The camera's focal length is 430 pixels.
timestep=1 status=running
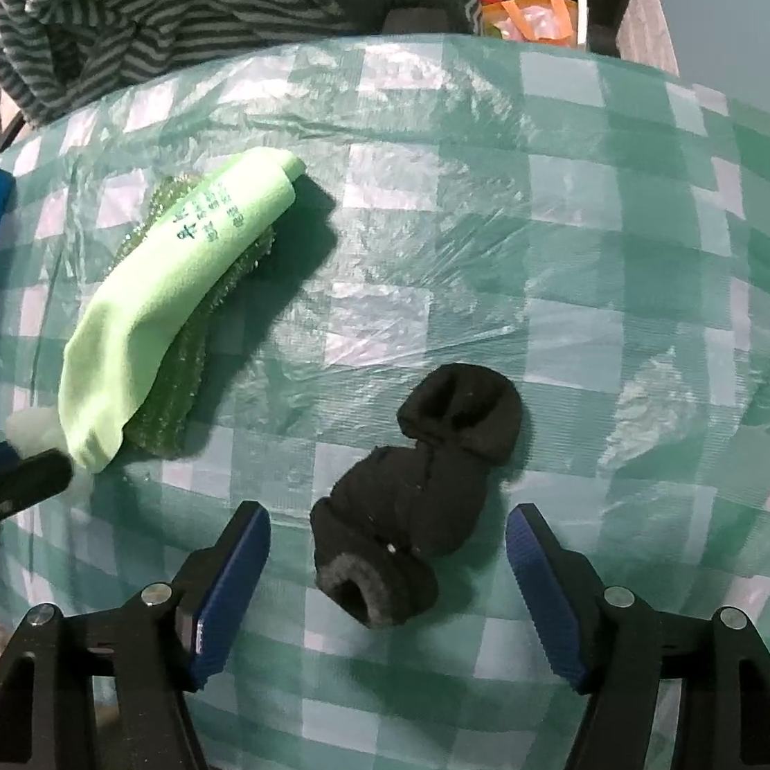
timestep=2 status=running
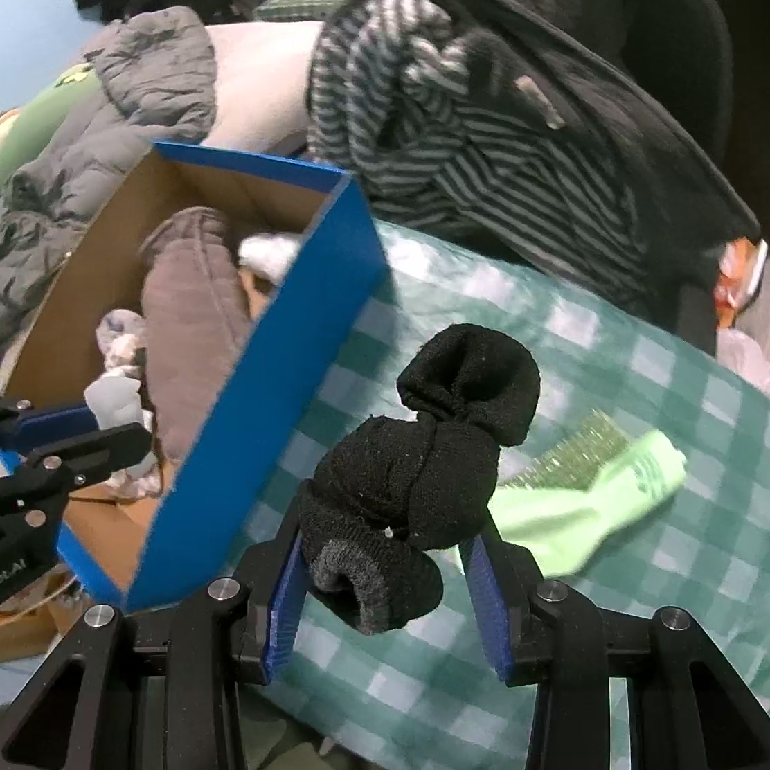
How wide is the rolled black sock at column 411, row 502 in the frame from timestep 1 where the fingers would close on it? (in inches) 1.6 inches
